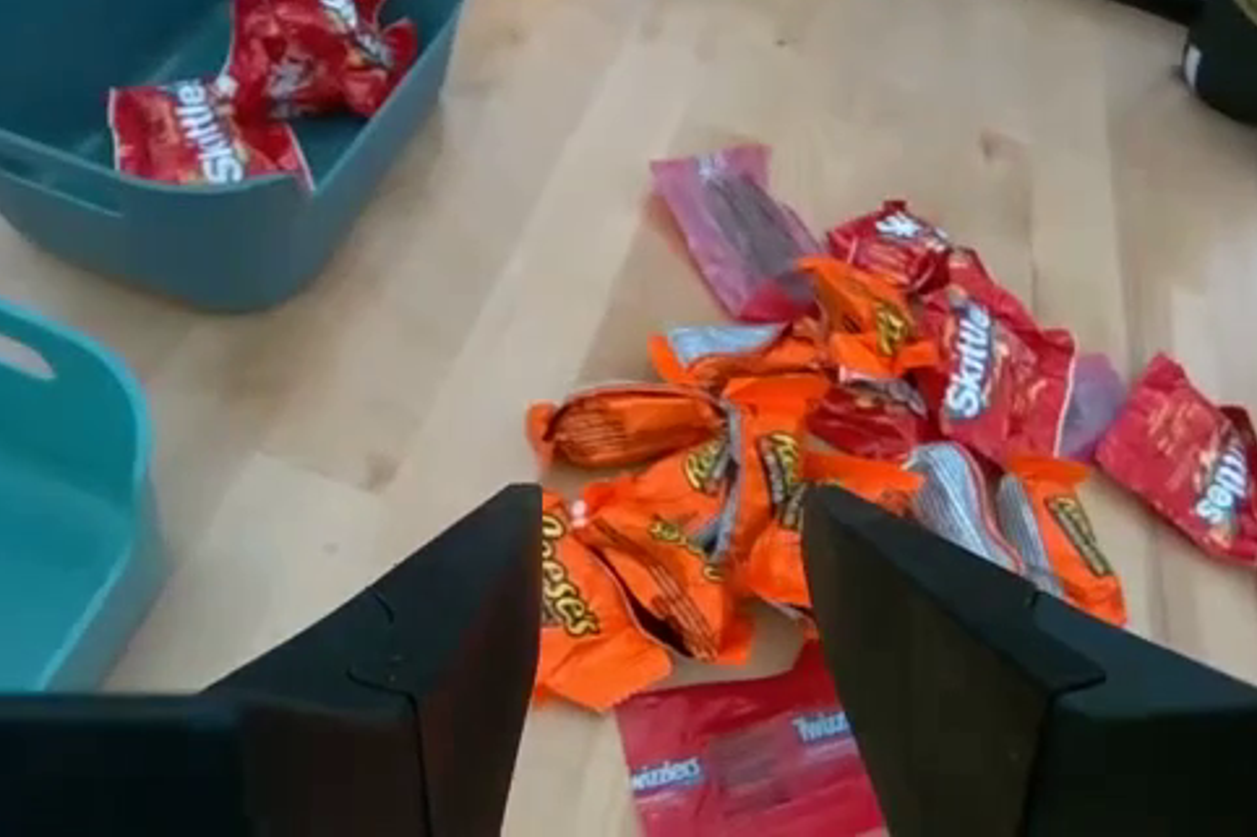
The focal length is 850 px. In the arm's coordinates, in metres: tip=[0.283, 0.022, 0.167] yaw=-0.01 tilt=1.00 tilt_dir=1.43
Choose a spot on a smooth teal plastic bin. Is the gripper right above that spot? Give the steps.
Smooth teal plastic bin: at (79, 6)
Spot straight below the gripper: (539, 790)
Error right in the picture ≈ -0.204 m
Error up in the picture ≈ 0.266 m
Picture right, in the arm's axes = (cos(yaw), sin(yaw)) = (cos(-0.01), sin(-0.01)) = (1.000, -0.010)
Picture up, in the arm's axes = (-sin(yaw), cos(yaw)) = (0.010, 1.000)
Move = error right × picture right + error up × picture up = -0.204 × (1.000, -0.010) + 0.266 × (0.010, 1.000) = (-0.201, 0.268) m
Goal = tip + move = (0.283, 0.022) + (-0.201, 0.268) = (0.082, 0.290) m
Length of the move = √((-0.201)² + 0.268²) = 0.335 m
Lined up (within 0.02 m)? 0.335 ≥ 0.02, so no
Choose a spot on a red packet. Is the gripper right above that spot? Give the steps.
Red packet: at (747, 235)
Spot straight below the gripper: (539, 790)
Error right in the picture ≈ 0.082 m
Error up in the picture ≈ 0.232 m
Picture right, in the arm's axes = (cos(yaw), sin(yaw)) = (cos(-0.01), sin(-0.01)) = (1.000, -0.010)
Picture up, in the arm's axes = (-sin(yaw), cos(yaw)) = (0.010, 1.000)
Move = error right × picture right + error up × picture up = 0.082 × (1.000, -0.010) + 0.232 × (0.010, 1.000) = (0.084, 0.231) m
Goal = tip + move = (0.283, 0.022) + (0.084, 0.231) = (0.367, 0.253) m
Length of the move = √(0.084² + 0.231²) = 0.246 m
Lined up (within 0.02 m)? 0.246 ≥ 0.02, so no
